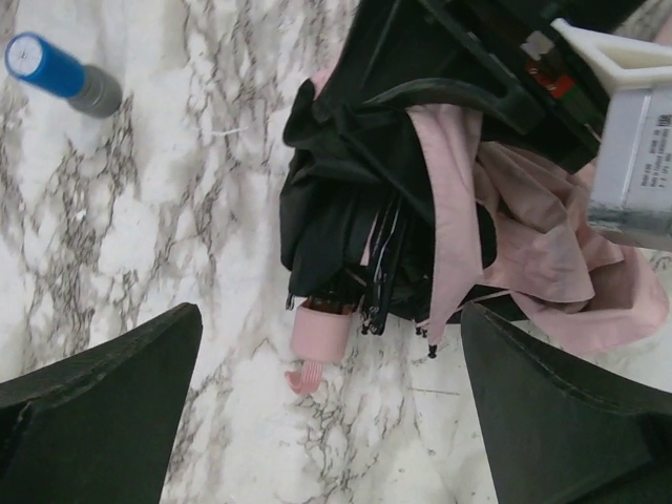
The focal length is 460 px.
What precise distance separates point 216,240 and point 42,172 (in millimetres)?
141

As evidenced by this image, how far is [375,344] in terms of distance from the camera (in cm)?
28.7

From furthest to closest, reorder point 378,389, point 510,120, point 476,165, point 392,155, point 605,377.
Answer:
point 378,389, point 476,165, point 392,155, point 510,120, point 605,377

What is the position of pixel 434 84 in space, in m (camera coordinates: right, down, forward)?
(0.037, -0.062, 0.169)

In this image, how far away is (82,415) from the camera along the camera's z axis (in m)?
0.084

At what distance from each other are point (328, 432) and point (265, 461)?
47 mm

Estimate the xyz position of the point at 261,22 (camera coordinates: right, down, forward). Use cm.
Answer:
(-4.9, -15.2, 30.4)

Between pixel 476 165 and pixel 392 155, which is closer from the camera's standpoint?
pixel 392 155

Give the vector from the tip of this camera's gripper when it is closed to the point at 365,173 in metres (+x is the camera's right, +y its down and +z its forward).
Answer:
(0.013, -0.051, 0.026)

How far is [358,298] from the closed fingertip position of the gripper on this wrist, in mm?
71

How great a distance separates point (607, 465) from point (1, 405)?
0.092 m

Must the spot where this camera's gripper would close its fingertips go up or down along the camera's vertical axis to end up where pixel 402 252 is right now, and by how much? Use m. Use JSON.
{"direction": "up", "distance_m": 0.020}

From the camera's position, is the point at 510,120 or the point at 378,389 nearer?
the point at 510,120

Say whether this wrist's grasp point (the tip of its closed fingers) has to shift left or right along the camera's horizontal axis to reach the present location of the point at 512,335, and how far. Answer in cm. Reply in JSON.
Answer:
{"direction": "right", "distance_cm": 4.5}

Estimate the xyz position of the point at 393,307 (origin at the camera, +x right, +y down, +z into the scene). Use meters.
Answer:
(0.032, 0.030, 0.250)

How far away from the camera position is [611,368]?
0.263 m

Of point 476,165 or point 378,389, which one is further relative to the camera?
point 378,389

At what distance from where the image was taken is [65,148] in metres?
0.327

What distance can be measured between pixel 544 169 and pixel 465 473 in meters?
0.188

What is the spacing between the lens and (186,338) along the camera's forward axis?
5.39 inches

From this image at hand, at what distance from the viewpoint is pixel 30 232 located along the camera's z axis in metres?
0.330

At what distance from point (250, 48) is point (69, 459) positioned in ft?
0.928

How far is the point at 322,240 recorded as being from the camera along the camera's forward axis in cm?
20.2

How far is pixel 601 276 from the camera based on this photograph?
20.5 cm

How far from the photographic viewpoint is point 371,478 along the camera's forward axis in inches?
11.27

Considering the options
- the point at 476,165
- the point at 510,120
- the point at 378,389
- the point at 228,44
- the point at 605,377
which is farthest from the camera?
the point at 228,44

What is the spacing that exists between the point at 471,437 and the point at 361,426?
69 mm
